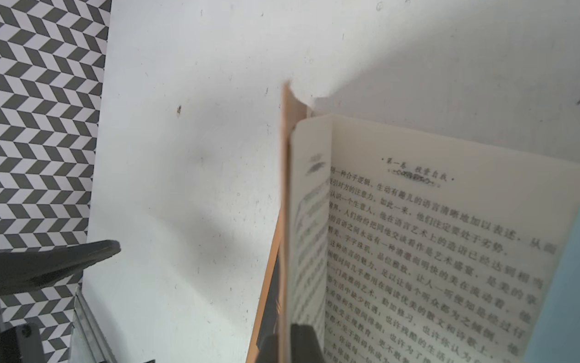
Guess how far the printed page at (424, 258) is from the lens. Report lengths in millimeters.
About 142 mm from the camera.
the spot at pixel (335, 13) vs the spot at pixel (514, 196), which is further away
The spot at pixel (335, 13) is the more distant one.
Distance from camera: which is greater, the spot at pixel (241, 166) or the spot at pixel (547, 221)?
My answer is the spot at pixel (241, 166).
What distance is the spot at pixel (456, 219) from the camera at (millimeters)?
134 mm, roughly.
What's the camera's distance to the spot at pixel (521, 274) (millimeters)?
It's roughly 121 mm from the lens.
For this image, determine the depth of the spot at pixel (446, 292). Report lengths in millimeters.
136 mm, roughly.
